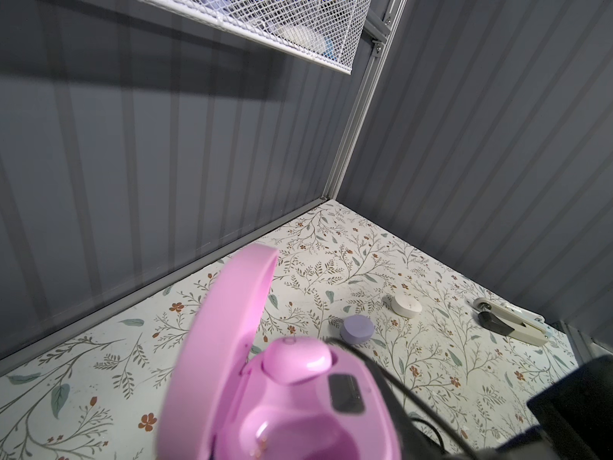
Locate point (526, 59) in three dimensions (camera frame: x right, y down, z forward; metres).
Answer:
(0.492, -0.359, 0.581)

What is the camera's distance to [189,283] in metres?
0.437

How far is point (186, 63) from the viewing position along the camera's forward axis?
31.7cm

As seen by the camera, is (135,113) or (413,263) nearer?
(135,113)

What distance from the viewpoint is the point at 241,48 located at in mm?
371

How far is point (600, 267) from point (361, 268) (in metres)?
0.570

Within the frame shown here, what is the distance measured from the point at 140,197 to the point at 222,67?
0.205 metres

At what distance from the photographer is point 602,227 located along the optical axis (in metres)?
0.599

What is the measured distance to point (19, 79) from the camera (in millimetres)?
211

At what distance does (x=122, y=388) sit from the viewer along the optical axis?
29.8 cm

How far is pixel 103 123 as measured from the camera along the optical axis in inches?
10.83

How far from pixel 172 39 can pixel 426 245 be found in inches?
31.25

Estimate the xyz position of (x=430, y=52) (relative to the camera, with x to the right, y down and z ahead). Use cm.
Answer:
(31.9, -42.9, 66.6)

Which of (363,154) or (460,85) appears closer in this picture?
(460,85)

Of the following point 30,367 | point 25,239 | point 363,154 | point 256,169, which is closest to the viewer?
point 25,239

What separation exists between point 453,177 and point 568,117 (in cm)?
24.5

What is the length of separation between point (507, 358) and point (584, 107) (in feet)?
1.727

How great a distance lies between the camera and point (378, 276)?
616 mm

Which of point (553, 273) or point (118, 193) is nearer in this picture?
point (118, 193)

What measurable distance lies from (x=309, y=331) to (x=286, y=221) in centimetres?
32.2

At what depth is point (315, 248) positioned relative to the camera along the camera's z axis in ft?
2.064

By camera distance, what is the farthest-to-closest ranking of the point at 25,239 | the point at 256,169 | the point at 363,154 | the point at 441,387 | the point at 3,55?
the point at 363,154 → the point at 256,169 → the point at 441,387 → the point at 25,239 → the point at 3,55

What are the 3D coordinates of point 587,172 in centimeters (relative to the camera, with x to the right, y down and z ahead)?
(63.2, -12.1, 58.5)
